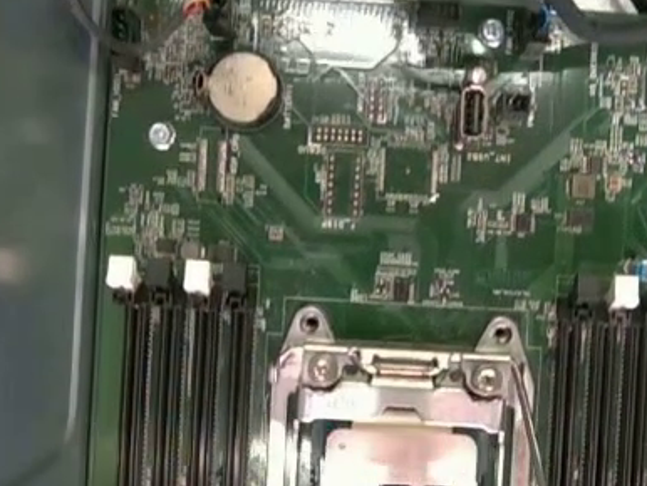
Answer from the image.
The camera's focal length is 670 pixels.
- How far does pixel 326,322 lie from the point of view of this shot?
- 0.192 metres
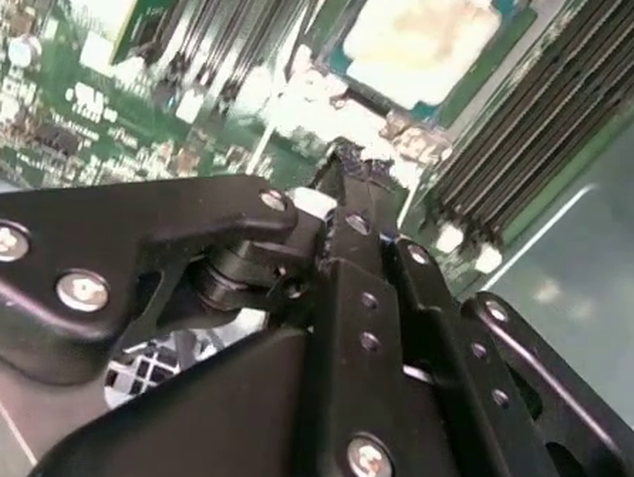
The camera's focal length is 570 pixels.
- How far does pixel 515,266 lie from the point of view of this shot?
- 0.245 metres
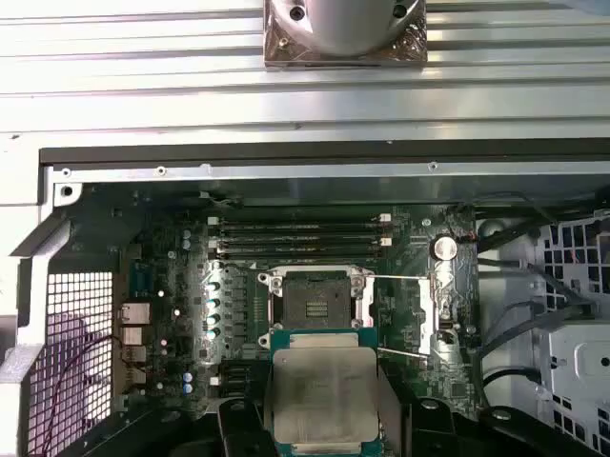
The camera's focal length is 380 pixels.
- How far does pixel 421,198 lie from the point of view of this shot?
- 0.322 metres
